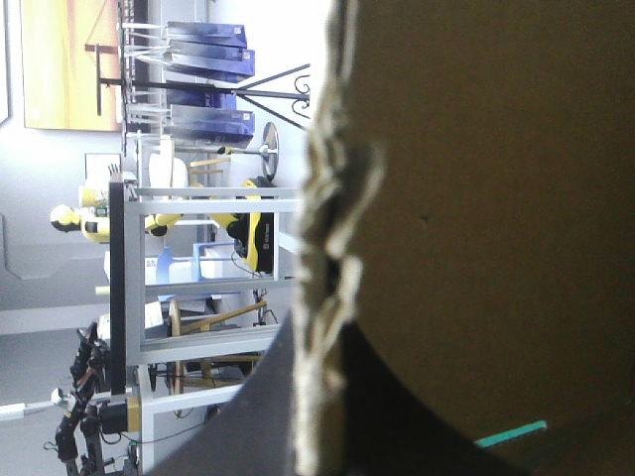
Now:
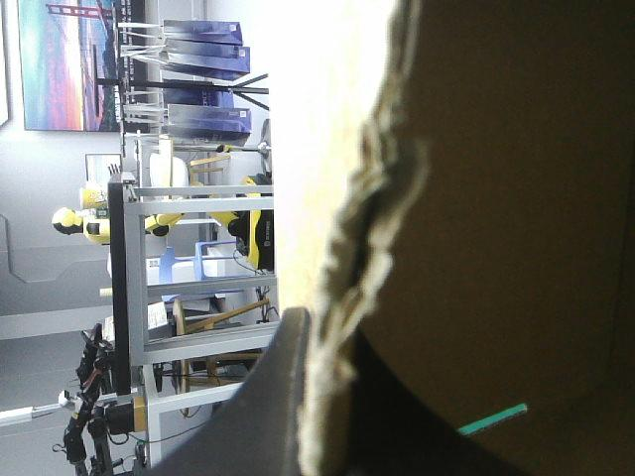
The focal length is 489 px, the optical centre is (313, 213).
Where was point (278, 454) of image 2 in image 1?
on the gripper
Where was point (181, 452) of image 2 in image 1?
on the gripper
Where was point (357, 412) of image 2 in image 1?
on the gripper
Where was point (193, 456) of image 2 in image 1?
on the gripper
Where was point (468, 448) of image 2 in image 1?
on the gripper
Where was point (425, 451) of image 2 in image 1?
on the gripper
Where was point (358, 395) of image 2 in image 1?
on the gripper
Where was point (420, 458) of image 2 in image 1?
on the gripper
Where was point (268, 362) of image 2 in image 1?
on the gripper
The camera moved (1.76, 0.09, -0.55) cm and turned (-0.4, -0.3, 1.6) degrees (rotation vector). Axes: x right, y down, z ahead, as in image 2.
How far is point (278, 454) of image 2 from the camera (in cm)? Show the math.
Match in image 1: it moves with the camera, so can't triangulate
Depth ≈ 6.2 cm
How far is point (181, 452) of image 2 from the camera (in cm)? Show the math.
Match in image 1: it moves with the camera, so can't triangulate
Depth ≈ 6.4 cm
